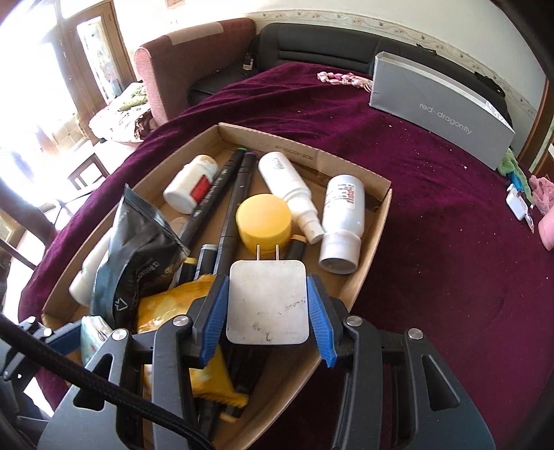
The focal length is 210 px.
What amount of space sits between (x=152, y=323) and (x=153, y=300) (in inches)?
0.63

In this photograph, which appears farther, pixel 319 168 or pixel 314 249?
pixel 319 168

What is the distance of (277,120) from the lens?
0.284 m

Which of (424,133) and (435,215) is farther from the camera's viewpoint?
(424,133)

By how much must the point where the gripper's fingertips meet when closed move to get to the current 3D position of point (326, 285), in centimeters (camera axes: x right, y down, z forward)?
(4.4, 0.7, 2.1)

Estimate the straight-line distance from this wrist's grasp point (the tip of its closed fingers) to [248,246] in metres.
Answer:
0.037

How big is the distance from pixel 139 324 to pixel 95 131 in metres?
2.689

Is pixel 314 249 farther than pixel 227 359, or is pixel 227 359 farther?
pixel 314 249

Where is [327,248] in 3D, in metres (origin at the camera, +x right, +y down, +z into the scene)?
(0.042, 0.014, 0.140)

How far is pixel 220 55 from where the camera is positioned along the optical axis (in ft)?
3.391

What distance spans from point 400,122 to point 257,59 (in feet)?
4.345

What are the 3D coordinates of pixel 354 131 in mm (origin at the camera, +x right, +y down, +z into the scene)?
(121, -132, 254)

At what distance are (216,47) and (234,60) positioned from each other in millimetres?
197

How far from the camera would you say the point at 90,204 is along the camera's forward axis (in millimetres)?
214

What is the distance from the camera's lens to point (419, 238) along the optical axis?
0.165 m

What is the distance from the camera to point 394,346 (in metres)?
0.065

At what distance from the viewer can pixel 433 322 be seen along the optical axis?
0.402 feet

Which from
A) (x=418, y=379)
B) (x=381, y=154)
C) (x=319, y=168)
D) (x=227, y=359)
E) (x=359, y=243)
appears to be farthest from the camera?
(x=381, y=154)

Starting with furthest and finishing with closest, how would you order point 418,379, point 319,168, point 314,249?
point 319,168 > point 314,249 > point 418,379

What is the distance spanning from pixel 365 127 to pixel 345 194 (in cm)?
17.8

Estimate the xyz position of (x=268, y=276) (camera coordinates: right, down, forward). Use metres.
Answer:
(0.001, 0.027, 0.116)

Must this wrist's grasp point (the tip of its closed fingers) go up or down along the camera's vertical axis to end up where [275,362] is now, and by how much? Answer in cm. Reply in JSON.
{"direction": "down", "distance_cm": 5.6}

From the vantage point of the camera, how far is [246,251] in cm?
16.3

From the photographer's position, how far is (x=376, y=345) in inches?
2.42

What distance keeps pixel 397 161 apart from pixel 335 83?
10.70 inches

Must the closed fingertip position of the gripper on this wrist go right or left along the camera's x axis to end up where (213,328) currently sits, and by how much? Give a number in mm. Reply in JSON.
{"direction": "left", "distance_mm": 23}

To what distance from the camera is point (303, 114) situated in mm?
289
